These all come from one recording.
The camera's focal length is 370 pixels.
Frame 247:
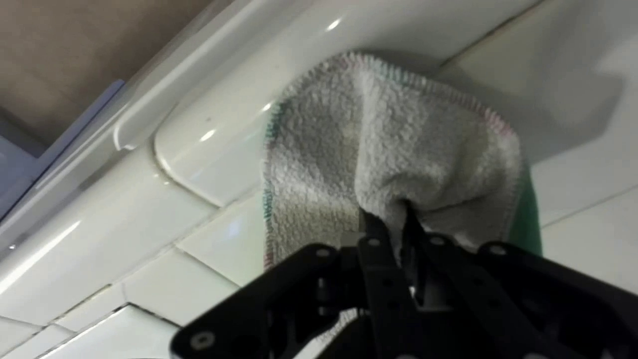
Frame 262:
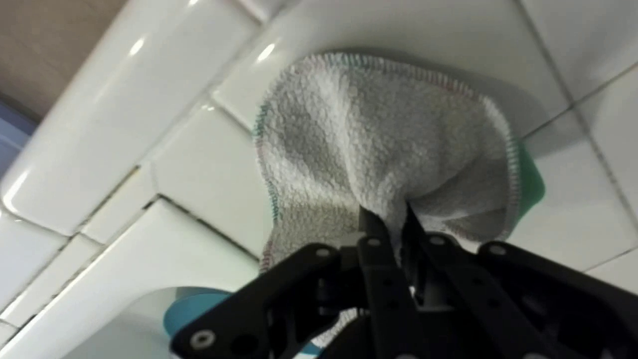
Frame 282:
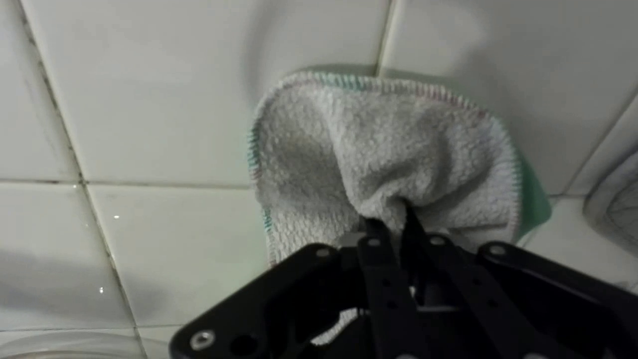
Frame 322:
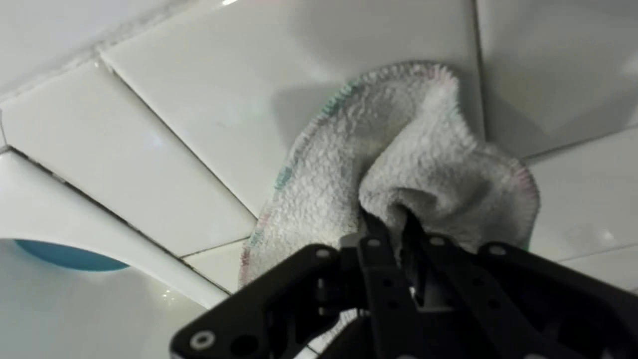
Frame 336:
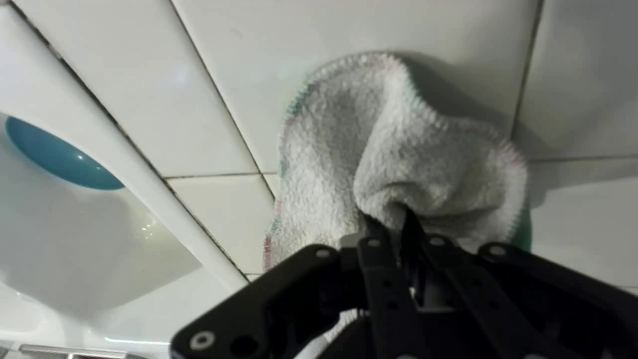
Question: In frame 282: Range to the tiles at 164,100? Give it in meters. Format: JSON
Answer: {"answer_m": 0.128}

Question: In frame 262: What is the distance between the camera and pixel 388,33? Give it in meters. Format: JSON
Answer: {"answer_m": 0.140}

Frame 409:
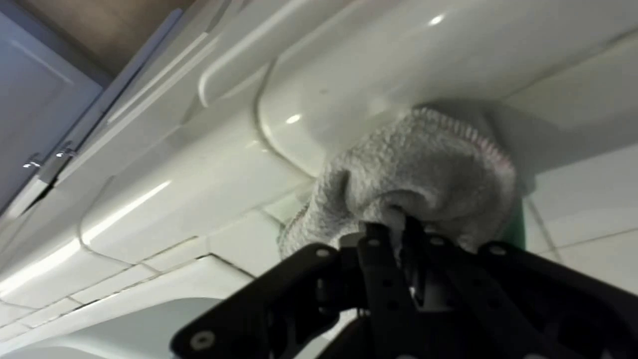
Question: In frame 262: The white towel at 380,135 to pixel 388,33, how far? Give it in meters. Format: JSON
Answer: {"answer_m": 0.039}

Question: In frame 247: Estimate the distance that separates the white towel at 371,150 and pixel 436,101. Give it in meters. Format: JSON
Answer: {"answer_m": 0.029}

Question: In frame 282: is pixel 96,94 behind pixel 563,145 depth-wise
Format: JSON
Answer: {"answer": false}

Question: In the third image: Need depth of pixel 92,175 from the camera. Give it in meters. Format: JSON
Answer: {"answer_m": 0.144}

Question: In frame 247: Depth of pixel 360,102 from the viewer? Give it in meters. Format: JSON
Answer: {"answer_m": 0.137}

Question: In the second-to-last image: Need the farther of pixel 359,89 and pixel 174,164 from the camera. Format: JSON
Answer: {"answer": "pixel 174,164"}

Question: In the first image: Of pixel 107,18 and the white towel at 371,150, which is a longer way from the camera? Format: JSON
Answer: {"answer": "pixel 107,18"}

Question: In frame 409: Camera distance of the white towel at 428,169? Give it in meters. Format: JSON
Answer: {"answer_m": 0.141}

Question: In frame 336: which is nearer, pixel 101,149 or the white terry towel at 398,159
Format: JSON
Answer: {"answer": "white terry towel at 398,159"}

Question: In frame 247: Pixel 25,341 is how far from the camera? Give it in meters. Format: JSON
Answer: {"answer_m": 0.234}

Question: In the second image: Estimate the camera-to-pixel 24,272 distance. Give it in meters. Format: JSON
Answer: {"answer_m": 0.215}

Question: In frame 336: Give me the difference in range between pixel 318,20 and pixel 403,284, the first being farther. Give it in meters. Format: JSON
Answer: {"answer_m": 0.021}

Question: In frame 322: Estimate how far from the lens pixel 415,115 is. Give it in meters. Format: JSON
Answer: {"answer_m": 0.134}

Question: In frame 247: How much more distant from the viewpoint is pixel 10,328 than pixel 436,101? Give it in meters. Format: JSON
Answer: {"answer_m": 0.091}

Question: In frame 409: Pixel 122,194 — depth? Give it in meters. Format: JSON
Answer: {"answer_m": 0.201}

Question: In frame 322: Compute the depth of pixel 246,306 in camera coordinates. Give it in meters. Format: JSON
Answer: {"answer_m": 0.094}

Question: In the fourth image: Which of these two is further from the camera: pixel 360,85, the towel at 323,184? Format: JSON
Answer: {"answer": "towel at 323,184"}

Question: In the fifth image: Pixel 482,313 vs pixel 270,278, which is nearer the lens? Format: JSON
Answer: {"answer": "pixel 482,313"}

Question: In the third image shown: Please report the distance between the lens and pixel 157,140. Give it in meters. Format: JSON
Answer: {"answer_m": 0.138}

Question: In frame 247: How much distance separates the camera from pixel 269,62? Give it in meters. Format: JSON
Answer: {"answer_m": 0.133}

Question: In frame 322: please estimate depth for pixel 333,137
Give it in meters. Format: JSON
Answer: {"answer_m": 0.138}

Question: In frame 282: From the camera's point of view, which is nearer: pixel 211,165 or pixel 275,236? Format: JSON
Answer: {"answer": "pixel 211,165"}

